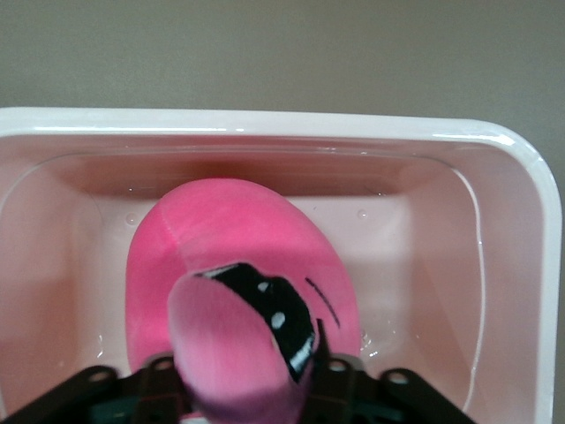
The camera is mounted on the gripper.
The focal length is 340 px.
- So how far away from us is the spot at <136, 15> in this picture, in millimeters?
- About 285 millimeters.
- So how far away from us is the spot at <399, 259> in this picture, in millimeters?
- About 329 millimeters.
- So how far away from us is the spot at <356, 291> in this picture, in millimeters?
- About 327 millimeters.
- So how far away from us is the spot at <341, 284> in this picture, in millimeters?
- About 175 millimeters.
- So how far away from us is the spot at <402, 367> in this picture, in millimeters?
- About 314 millimeters.
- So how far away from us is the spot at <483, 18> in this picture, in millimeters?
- About 337 millimeters.
